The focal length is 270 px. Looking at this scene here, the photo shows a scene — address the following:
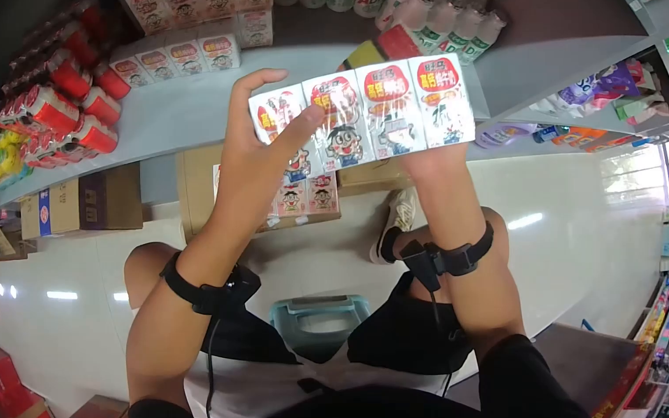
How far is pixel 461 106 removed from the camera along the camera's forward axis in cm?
21.8

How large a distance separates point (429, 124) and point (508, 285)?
0.746ft

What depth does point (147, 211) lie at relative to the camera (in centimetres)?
82.7

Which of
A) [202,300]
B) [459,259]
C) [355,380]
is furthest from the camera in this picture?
[355,380]

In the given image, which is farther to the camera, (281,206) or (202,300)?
(281,206)

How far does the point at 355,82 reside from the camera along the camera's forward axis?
0.727ft

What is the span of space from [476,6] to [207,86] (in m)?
0.435

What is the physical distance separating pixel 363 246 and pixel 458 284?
60.3cm

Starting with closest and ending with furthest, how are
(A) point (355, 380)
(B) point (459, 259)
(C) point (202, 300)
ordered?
(C) point (202, 300)
(B) point (459, 259)
(A) point (355, 380)

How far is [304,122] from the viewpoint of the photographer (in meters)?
0.212

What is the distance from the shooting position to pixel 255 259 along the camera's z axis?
0.856 metres

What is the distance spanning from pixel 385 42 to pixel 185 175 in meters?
0.413

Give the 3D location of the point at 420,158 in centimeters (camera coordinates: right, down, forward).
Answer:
(8.9, -5.2, 26.8)

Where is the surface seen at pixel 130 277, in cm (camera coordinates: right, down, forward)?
(-28.7, 9.8, 28.9)

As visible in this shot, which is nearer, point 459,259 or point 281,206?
point 459,259

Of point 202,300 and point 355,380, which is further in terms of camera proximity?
point 355,380

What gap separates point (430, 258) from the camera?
0.307 metres

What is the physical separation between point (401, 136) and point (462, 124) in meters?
0.060

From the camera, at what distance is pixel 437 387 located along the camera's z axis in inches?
15.00

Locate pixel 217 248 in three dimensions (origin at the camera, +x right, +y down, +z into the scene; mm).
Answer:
(-106, 36, 225)

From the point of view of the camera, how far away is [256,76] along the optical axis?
21.8 cm

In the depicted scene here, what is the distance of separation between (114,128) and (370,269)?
869 mm

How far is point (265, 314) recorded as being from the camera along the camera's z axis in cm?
86.3
